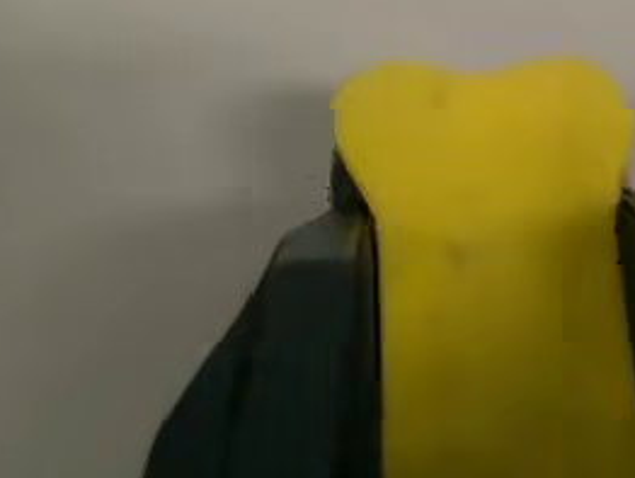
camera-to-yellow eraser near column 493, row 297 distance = 9.0 centimetres
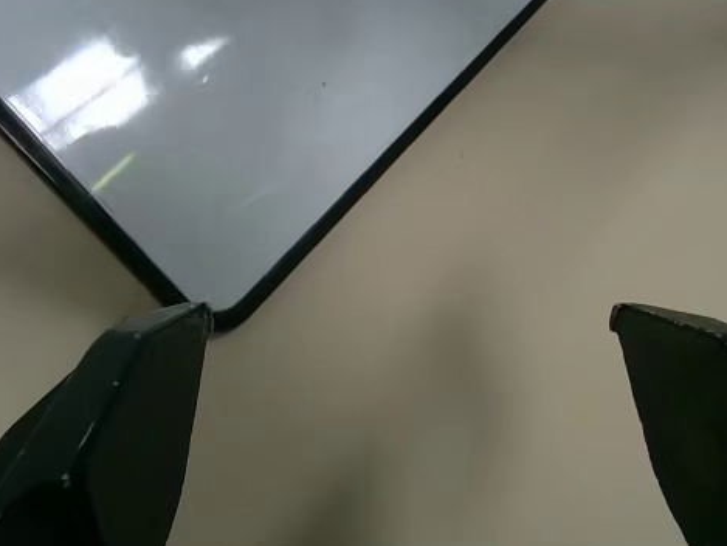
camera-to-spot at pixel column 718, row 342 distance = 7.6 centimetres
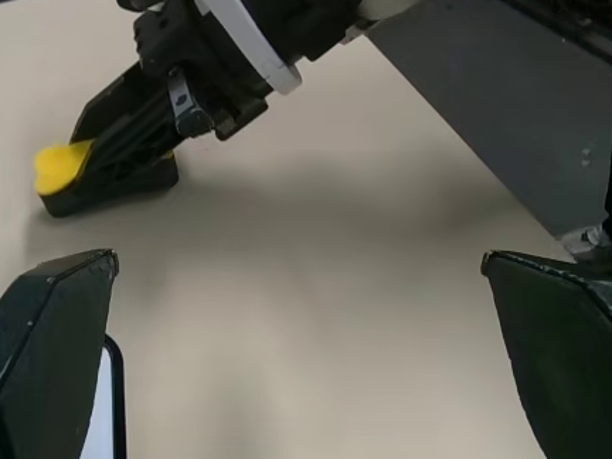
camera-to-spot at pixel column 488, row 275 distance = 11.1 centimetres
